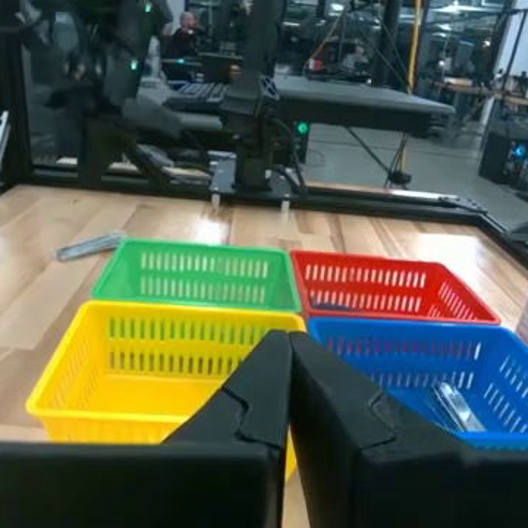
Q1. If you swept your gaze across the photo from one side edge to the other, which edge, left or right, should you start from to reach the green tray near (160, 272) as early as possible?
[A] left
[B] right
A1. [A] left

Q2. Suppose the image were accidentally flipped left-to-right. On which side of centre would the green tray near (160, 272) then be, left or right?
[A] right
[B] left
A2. [A] right

